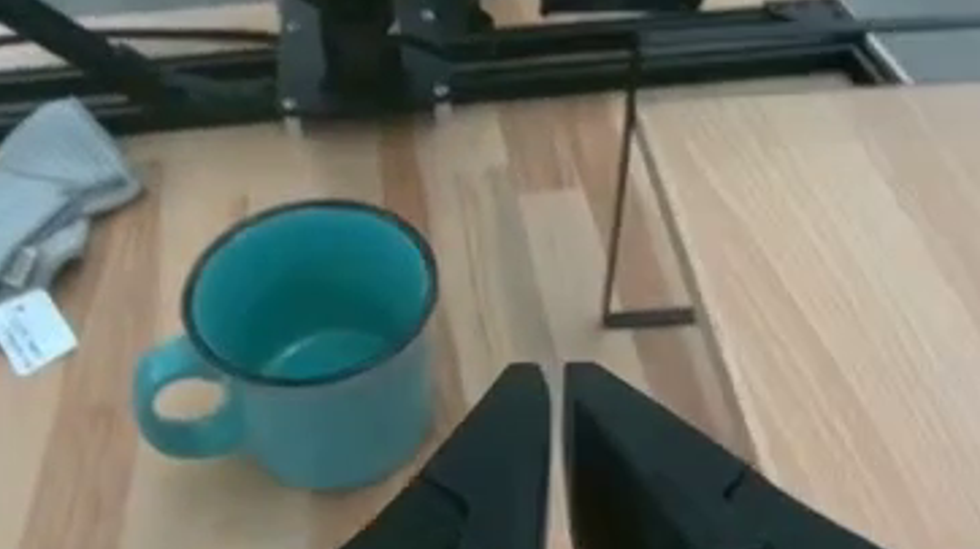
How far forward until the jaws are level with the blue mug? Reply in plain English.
Approximately 0.32 meters.
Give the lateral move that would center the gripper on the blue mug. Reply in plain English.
It's 0.09 meters to the left.
